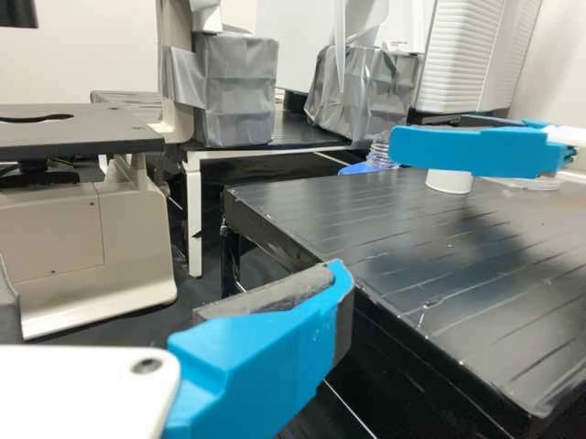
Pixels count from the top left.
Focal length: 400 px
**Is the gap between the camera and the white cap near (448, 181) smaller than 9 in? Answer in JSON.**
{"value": false}

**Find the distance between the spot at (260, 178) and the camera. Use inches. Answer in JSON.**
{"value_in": 32.4}

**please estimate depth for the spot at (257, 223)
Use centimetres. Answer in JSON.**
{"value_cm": 27.6}

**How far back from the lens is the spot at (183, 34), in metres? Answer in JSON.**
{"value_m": 0.380}

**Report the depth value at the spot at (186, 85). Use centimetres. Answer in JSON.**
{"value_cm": 38.9}

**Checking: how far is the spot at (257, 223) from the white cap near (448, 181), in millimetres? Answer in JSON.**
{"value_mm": 178}

